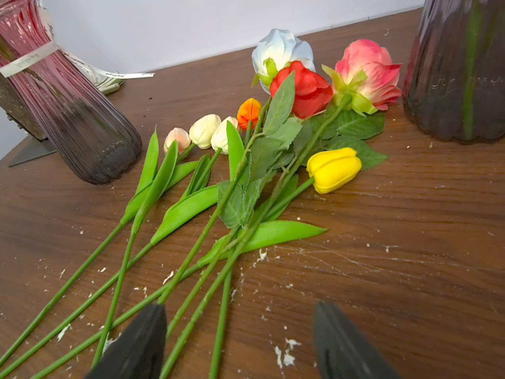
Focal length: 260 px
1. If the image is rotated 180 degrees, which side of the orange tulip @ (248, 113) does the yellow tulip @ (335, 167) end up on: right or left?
left
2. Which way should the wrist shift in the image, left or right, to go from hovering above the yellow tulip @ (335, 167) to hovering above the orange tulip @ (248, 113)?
left
